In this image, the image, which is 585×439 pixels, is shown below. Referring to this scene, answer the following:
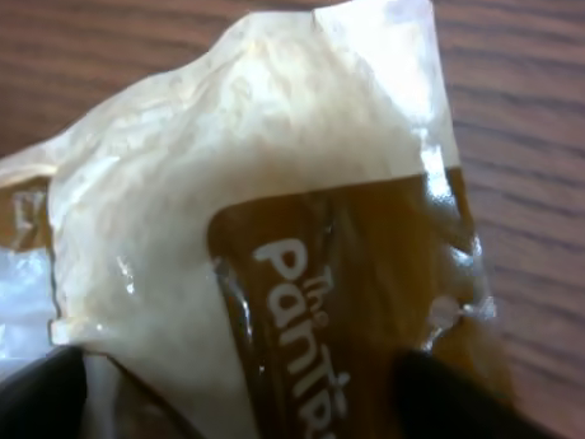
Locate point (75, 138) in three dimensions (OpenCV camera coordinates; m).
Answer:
(-0.057, -0.021, 0.102)

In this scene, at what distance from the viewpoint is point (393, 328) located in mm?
97

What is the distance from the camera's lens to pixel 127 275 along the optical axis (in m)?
0.088

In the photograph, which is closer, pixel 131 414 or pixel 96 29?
pixel 131 414

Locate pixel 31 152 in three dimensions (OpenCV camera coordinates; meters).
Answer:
(-0.071, -0.018, 0.104)

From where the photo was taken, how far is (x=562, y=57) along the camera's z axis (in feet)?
0.349

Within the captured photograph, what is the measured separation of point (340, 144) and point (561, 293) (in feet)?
0.203

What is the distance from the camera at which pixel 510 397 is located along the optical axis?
102 millimetres

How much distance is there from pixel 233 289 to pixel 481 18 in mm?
90

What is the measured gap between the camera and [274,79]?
97 millimetres

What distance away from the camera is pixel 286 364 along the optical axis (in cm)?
9.0

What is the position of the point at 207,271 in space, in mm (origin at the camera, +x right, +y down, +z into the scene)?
(-19, 11, 89)

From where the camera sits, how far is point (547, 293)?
0.103 meters

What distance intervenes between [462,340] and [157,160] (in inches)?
3.30

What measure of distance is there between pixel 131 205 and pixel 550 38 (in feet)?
0.354

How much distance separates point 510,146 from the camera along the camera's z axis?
0.105m

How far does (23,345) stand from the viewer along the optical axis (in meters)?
0.093

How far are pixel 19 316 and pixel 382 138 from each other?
97 mm
